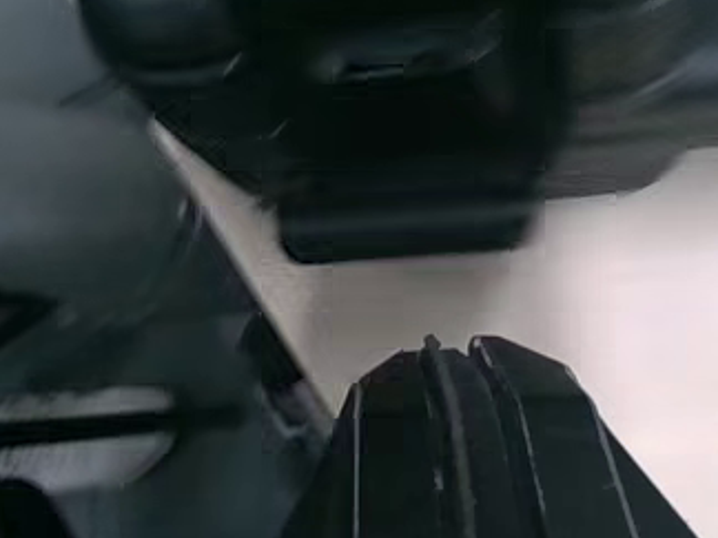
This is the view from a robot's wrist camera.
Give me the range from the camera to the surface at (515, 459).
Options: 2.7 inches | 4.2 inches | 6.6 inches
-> 2.7 inches
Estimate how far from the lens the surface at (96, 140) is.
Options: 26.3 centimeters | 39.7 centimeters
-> 39.7 centimeters
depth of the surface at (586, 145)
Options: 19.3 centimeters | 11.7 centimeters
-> 11.7 centimeters
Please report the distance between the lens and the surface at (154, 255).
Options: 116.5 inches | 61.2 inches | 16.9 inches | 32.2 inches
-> 16.9 inches
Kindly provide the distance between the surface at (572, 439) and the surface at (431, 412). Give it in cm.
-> 1.2 centimeters.
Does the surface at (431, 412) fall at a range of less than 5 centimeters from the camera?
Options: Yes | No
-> No
